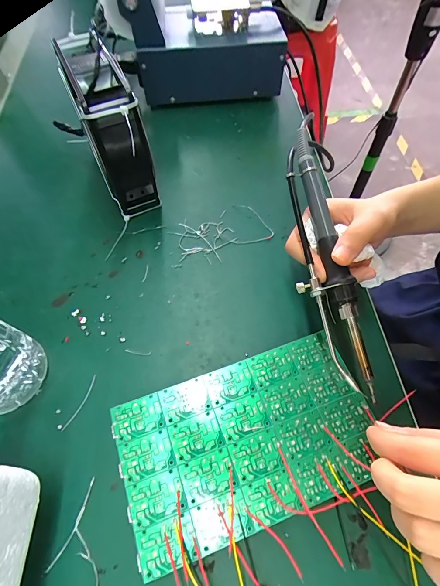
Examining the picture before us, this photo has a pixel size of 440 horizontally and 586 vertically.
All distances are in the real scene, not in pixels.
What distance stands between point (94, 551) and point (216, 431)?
0.103 m

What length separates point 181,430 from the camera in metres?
0.226

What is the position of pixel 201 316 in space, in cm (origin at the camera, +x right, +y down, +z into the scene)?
(-1.7, 2.1, 28.4)

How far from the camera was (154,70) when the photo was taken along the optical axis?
0.408 metres

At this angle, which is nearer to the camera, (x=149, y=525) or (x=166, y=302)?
(x=149, y=525)

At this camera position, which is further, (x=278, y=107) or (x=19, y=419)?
(x=278, y=107)

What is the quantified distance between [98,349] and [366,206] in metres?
0.245

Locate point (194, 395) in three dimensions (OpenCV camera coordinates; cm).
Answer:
(-1.9, 7.5, 23.8)

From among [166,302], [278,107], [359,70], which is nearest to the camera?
[166,302]

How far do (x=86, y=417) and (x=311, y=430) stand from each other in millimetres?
165

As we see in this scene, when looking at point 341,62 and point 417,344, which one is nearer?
point 417,344

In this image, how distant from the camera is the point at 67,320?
0.284m

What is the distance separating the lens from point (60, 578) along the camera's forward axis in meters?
0.197

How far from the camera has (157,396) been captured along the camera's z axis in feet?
0.778

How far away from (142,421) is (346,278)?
0.176 meters

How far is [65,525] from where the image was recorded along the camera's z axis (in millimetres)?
210

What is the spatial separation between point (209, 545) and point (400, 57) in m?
2.523

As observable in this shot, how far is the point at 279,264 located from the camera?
0.314 meters

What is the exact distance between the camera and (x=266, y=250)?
1.050ft

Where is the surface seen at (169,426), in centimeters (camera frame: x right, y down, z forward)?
(-3.6, 9.3, 22.7)

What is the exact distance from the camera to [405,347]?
37.7 centimetres

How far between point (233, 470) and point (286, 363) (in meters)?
0.083

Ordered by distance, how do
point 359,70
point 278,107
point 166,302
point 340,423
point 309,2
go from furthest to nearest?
1. point 359,70
2. point 309,2
3. point 278,107
4. point 166,302
5. point 340,423
